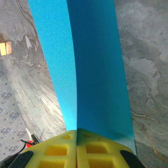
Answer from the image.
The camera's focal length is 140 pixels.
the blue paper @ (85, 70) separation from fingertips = 4.8 centimeters
